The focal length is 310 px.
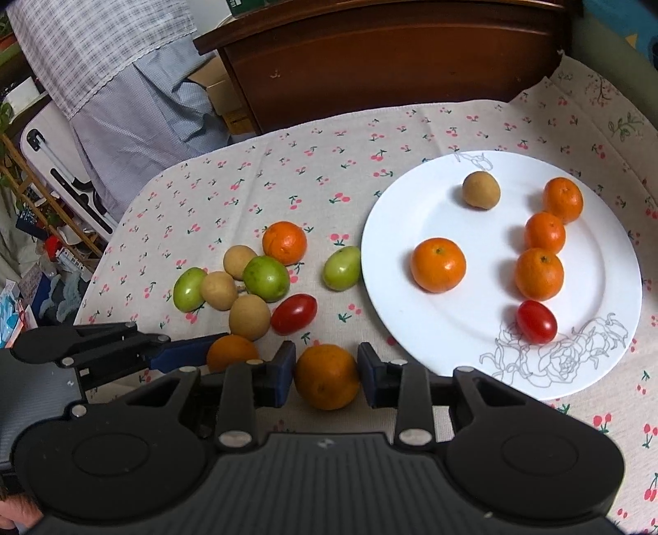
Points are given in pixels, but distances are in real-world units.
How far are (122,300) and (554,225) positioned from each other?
37.6 centimetres

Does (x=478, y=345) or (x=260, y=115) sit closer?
(x=478, y=345)

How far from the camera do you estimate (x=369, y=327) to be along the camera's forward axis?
18.3cm

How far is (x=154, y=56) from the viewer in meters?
0.422

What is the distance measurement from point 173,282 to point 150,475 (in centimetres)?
24.4

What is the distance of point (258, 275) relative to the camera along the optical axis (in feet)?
0.652

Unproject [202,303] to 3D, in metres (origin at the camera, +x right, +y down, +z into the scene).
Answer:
(-0.095, 0.020, 0.224)

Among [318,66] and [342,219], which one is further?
[318,66]

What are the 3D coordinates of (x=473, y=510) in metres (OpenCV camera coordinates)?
(0.024, 0.038, 0.034)

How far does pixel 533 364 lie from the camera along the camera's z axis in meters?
0.129

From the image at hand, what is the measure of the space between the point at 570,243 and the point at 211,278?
26.1cm

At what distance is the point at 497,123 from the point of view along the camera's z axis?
26.9 centimetres

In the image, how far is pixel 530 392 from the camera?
0.119 m

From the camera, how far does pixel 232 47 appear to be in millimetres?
316

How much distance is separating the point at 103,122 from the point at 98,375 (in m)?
0.610

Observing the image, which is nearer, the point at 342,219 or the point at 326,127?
the point at 342,219

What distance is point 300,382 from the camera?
0.132 metres

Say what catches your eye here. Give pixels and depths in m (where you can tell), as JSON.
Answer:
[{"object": "mandarin", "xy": [284, 242], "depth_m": 0.214}, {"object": "brown longan", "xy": [481, 190], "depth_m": 0.191}, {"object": "white plate", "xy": [608, 329]}, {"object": "red cherry tomato", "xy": [536, 321], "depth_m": 0.133}]
